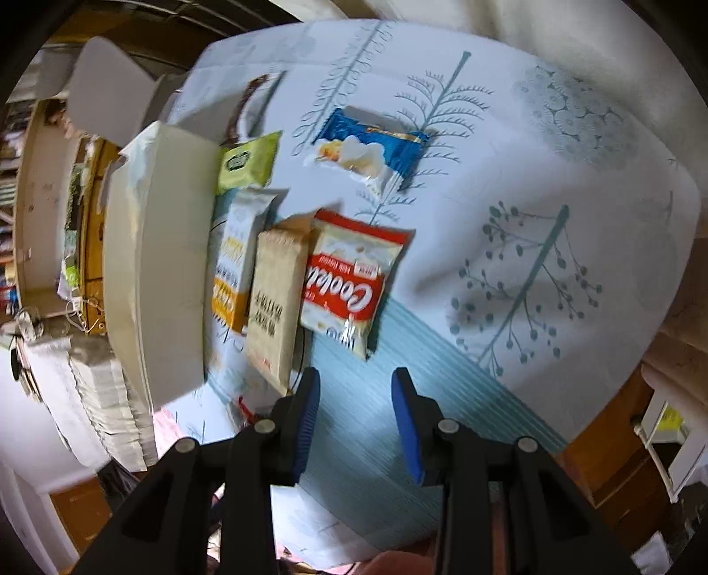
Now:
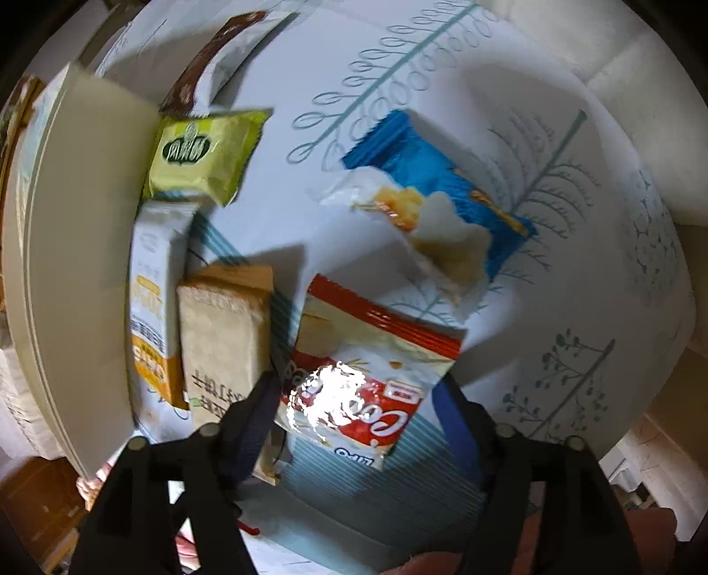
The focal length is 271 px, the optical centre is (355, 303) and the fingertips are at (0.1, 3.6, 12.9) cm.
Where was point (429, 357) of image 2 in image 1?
[384, 244]
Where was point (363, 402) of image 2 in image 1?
[341, 282]
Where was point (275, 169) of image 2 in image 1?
[286, 161]
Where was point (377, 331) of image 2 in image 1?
[351, 232]
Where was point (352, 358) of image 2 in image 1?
[334, 249]
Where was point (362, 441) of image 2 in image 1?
[343, 317]
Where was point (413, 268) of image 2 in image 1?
[363, 189]
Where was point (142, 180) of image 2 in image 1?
[215, 184]
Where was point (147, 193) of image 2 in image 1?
[219, 191]
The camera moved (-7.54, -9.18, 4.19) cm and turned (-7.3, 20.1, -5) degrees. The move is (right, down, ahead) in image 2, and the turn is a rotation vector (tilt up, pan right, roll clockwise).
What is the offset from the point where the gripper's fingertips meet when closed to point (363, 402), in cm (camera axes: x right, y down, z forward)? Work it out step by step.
Same point in image 1: (341, 282)
Lens distortion: small
Without the rotation = (341, 282) rotated by (7.3, -20.1, 5) degrees = (242, 237)
Shift in y = 237 - 402 = -165 px
Pixels from centre = 237 - 303 = -66 px
Depth = (focal length * move down - pixels from centre * move ahead) / shift = (271 * (-9.18) - (-66) * 4.19) / (-165) = (-2487.78 - (-276.54)) / (-165) = -2211.24 / (-165) = 13.4 cm
Right of the camera ≈ 0.4 cm
Down from the camera ≈ 5.1 cm
Offset = (right, down, depth) - fingertips = (0.4, 5.1, 13.4) - (0.1, 3.6, 12.9) = (0.3, 1.5, 0.5) cm
Between the fingers? maybe
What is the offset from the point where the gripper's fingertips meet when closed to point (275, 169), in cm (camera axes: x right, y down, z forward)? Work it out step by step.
Same point in image 1: (286, 161)
Lens distortion: large, but it mostly cancels out here
Without the rotation = (286, 161) rotated by (7.3, -20.1, 5) degrees = (176, 71)
Shift in x = 176 - 275 = -99 px
Pixels from centre = 176 - 355 = -179 px
Depth = (focal length * move right - pixels from centre * move ahead) / shift = (271 * (-7.54) - (-179) * 4.19) / (-99) = (-2043.34 - (-750.01)) / (-99) = -1293.33 / (-99) = 13.1 cm
Right of the camera ≈ -4.4 cm
Down from the camera ≈ -7.4 cm
Offset = (right, down, depth) - fingertips = (-4.4, -7.4, 13.1) - (0.1, 3.6, 12.9) = (-4.5, -11.0, 0.2) cm
Between the fingers? no
